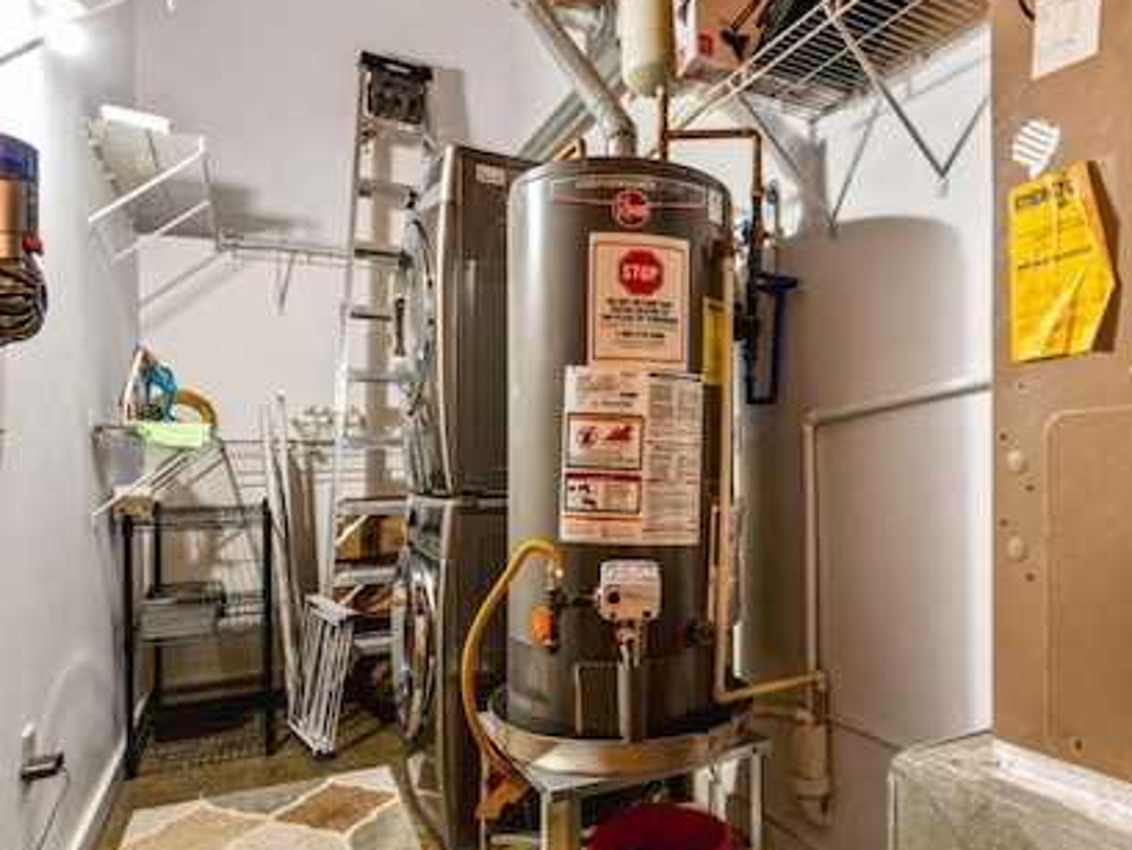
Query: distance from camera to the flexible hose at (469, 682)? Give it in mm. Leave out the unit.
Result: 1469
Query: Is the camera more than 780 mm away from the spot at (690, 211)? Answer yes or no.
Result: yes
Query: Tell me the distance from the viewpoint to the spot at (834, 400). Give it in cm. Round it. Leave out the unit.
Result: 182
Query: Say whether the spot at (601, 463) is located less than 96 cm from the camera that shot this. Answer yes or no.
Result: no
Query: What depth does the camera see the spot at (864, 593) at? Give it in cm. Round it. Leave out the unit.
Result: 176
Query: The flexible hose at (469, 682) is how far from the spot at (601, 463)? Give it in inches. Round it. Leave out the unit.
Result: 17
